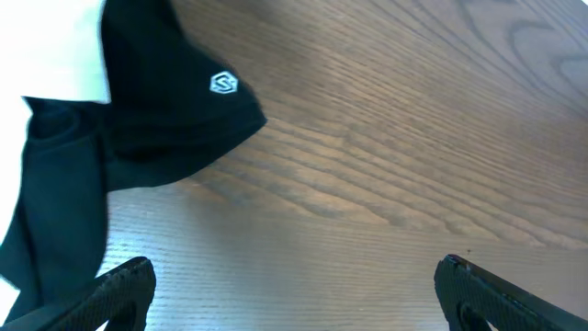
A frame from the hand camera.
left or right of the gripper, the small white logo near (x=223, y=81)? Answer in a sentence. Relative to the end effector, the small white logo near (x=223, y=81) falls on the left.
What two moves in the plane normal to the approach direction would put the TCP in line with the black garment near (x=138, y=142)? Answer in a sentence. To center the black garment near (x=138, y=142) on the tool axis, the gripper moves 95 millimetres to the left and 6 millimetres up.
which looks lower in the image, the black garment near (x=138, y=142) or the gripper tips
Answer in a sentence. The gripper tips are lower in the image.
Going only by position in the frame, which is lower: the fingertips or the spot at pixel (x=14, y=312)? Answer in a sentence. In the frame, the spot at pixel (x=14, y=312) appears lower than the fingertips.
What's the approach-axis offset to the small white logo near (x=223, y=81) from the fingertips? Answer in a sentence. The axial distance from the jaws to the small white logo near (x=223, y=81) is 141 millimetres.
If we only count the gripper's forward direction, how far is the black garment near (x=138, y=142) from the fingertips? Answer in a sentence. Projected onto the approach axis, the distance from the fingertips to the black garment near (x=138, y=142) comes to 97 millimetres.
